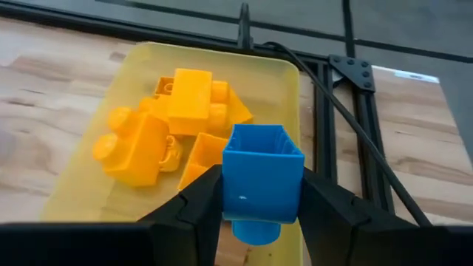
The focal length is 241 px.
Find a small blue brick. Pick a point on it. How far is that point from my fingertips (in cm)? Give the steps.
Where the fingertips would meet: at (260, 176), depth ≈ 10.9 cm
Small blue brick: at (262, 177), depth ≈ 9.3 cm
Ahead = object depth - fingertip depth = 9.3 - 10.9 = -1.6 cm
Right of the fingertips ≈ -0.1 cm
Down from the fingertips ≈ -0.2 cm
Total distance = sqrt(ahead^2 + right^2 + down^2) = sqrt((-1.6)^2 + (-0.1)^2 + (-0.2)^2) = 1.6 cm
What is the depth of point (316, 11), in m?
2.029
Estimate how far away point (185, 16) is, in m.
1.867
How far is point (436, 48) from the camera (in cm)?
188.7
